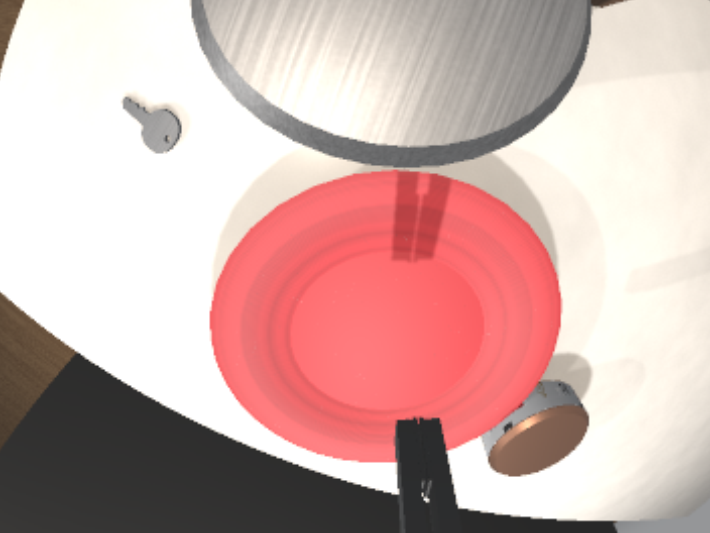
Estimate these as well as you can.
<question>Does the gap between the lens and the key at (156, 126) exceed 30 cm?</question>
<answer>no</answer>
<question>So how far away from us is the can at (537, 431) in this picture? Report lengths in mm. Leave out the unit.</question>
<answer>192</answer>
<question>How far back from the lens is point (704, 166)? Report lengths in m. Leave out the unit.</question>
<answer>0.144</answer>
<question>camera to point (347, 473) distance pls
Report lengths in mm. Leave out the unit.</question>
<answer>264</answer>
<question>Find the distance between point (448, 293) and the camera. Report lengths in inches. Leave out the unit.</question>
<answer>7.2</answer>
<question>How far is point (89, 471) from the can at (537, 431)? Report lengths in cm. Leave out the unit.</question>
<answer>57.4</answer>
